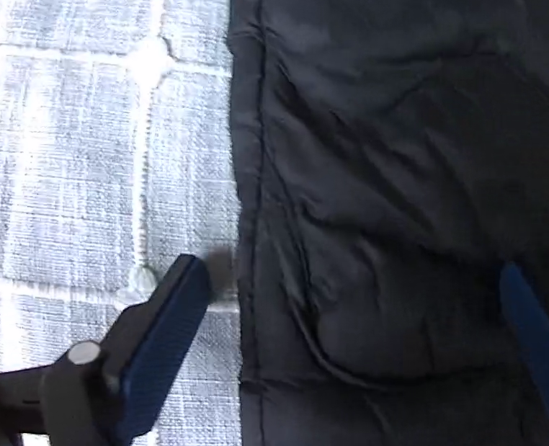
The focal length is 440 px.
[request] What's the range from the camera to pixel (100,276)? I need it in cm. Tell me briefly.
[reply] It's about 11.7 cm away.
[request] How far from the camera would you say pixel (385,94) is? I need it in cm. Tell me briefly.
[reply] That's 11.8 cm.
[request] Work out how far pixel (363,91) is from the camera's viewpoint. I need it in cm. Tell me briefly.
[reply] It's 11.8 cm away.
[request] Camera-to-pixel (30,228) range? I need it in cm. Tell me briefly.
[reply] Roughly 11.4 cm from the viewpoint.
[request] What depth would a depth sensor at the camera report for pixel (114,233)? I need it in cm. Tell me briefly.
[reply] The camera is 12.0 cm from pixel (114,233).
